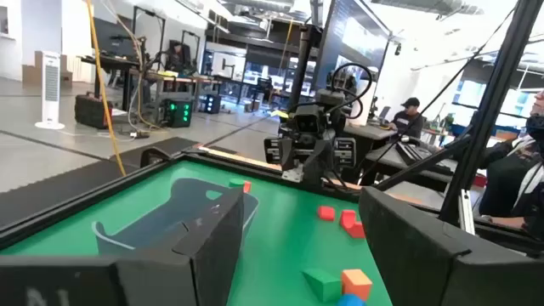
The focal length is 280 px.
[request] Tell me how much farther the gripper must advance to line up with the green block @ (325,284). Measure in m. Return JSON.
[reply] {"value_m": 0.189}
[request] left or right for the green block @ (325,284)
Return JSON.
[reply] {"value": "right"}
